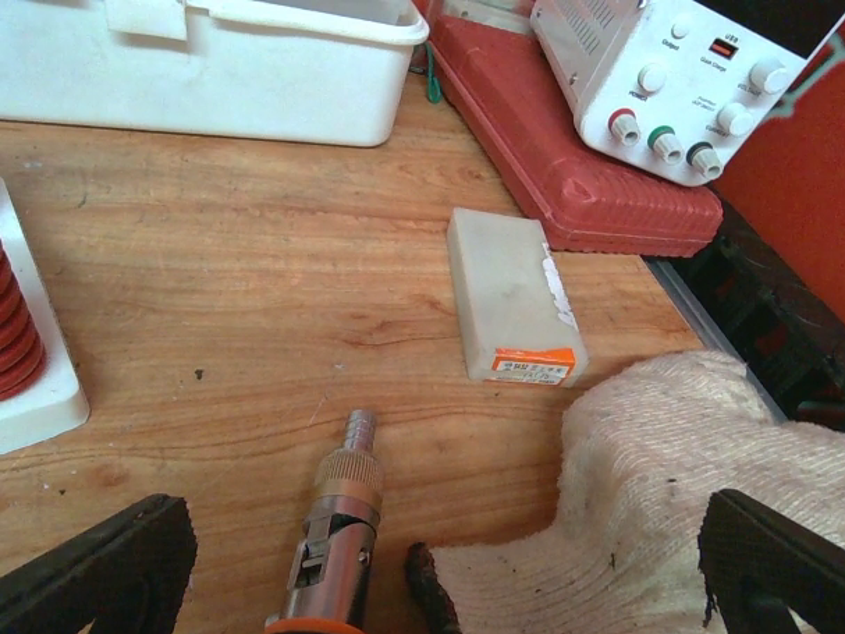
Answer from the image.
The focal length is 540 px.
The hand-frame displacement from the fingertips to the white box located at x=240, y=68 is 0.104 m to the left, 0.069 m up and 0.221 m forward.
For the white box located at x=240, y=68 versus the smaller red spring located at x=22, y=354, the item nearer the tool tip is the smaller red spring.
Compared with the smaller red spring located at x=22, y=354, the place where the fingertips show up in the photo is lower.
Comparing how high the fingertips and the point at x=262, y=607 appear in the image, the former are higher.
